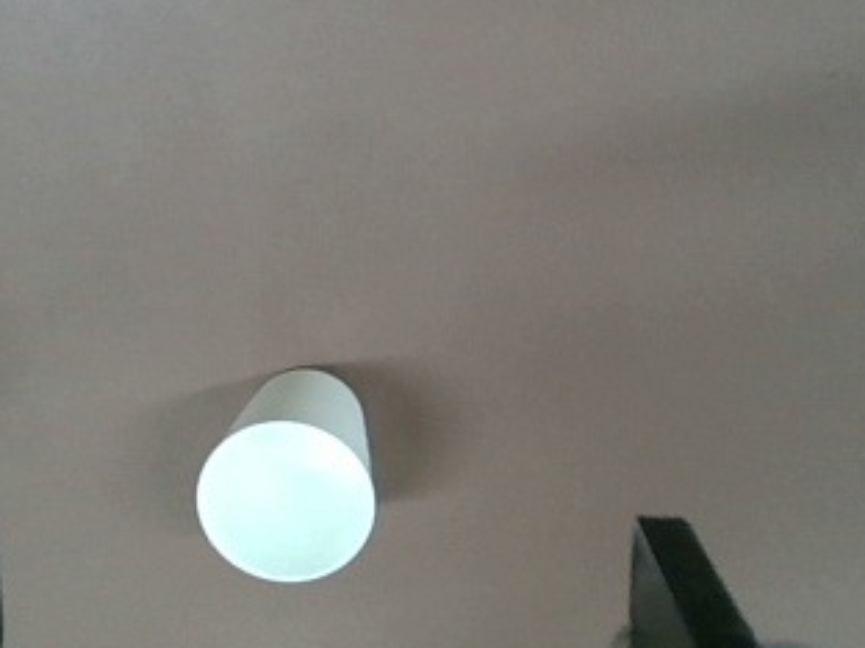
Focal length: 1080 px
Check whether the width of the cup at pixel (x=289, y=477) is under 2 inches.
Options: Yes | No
No

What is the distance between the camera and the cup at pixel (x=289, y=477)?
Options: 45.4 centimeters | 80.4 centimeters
45.4 centimeters

